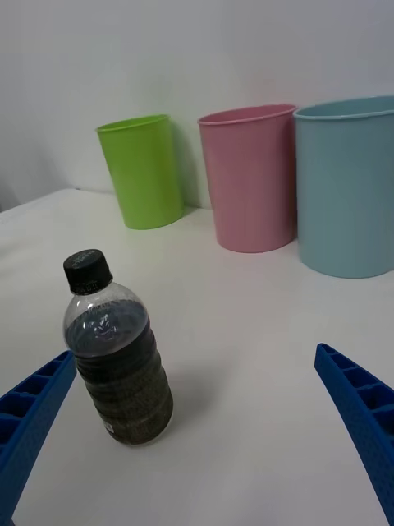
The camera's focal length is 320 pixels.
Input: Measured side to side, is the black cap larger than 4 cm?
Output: No
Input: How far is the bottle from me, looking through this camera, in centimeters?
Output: 23.7 cm
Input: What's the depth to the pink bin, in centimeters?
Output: 49.3 cm
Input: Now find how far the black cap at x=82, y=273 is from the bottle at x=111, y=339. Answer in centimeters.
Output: 5.3 cm
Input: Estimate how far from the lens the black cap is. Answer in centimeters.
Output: 22.7 cm
